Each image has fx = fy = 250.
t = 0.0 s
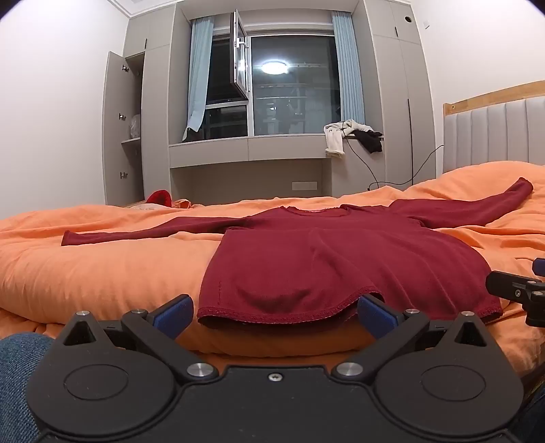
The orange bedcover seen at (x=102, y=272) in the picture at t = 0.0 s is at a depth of 0.26 m.
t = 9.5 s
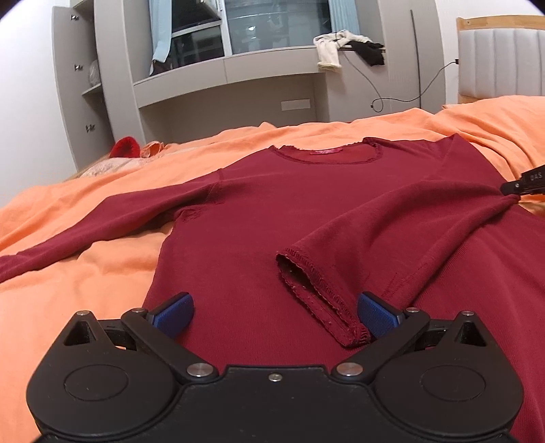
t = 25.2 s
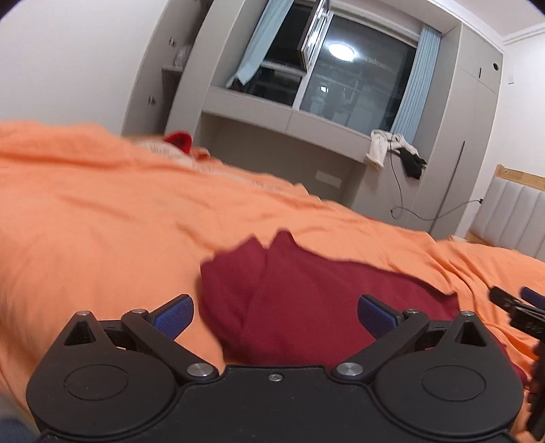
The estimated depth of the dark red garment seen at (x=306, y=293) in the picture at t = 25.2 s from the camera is 0.26 m.
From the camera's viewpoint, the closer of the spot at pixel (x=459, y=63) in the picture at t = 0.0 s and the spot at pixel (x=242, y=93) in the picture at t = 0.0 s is the spot at pixel (x=459, y=63) in the picture at t = 0.0 s.
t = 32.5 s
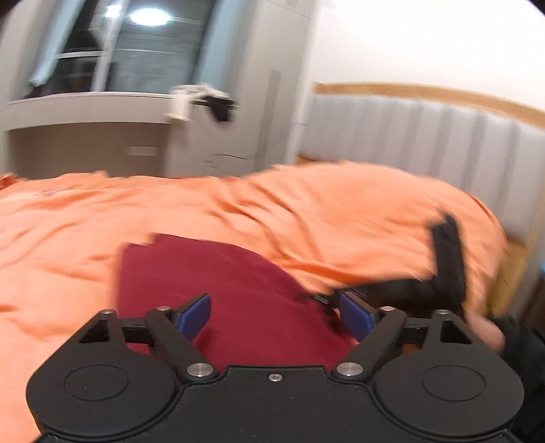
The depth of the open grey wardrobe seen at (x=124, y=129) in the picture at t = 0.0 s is 1.92 m.
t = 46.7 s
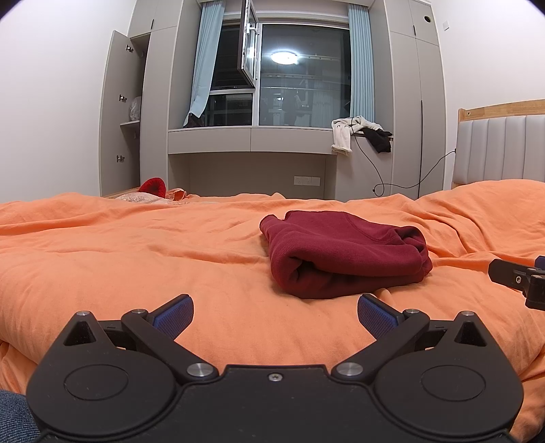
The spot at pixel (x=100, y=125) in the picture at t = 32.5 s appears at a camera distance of 1.58 m.
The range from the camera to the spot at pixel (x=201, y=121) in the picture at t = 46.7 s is 1.96 m.
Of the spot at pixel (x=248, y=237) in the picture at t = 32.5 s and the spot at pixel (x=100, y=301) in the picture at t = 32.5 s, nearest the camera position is the spot at pixel (x=100, y=301) in the picture at t = 32.5 s.
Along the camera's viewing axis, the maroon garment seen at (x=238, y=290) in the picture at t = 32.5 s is 0.25 m out.
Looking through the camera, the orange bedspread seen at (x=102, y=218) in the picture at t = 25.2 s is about 0.25 m away.
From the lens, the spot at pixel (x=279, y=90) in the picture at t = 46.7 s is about 2.37 m away.
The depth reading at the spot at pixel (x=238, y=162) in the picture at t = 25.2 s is 2.31 m.
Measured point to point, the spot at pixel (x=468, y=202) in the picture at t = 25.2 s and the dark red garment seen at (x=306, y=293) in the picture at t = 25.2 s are 2.15 m apart.
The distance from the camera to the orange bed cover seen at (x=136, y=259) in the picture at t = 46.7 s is 0.29 m.
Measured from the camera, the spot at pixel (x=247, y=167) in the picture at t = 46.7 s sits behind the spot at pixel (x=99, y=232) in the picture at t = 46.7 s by 1.88 m.
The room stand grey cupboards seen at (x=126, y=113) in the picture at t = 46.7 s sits 1.82 m from the camera.
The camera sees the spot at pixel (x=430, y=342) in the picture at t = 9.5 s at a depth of 0.08 m.
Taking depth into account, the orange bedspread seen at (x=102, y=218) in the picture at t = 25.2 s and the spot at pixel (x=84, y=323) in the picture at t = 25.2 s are 0.23 m apart.
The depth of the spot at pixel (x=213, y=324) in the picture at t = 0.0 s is 0.23 m.
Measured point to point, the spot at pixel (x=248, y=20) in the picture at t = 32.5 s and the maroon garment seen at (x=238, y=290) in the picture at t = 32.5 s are 2.23 m apart.
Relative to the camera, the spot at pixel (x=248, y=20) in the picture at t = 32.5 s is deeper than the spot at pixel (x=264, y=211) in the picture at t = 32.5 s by 1.01 m.
